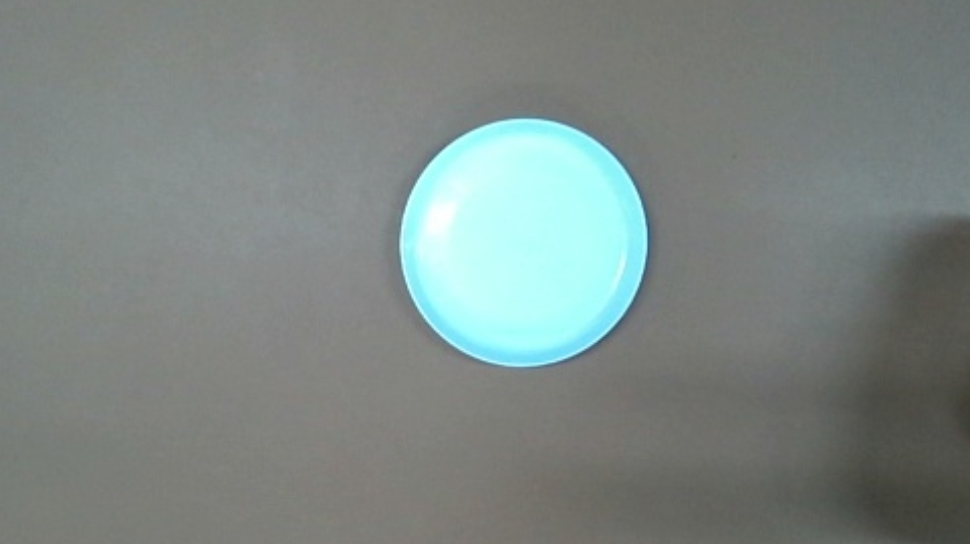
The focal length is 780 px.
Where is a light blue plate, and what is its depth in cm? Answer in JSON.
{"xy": [523, 236], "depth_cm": 60.1}
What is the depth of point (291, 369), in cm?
63.6
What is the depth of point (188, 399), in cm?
64.7
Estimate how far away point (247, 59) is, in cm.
60.8
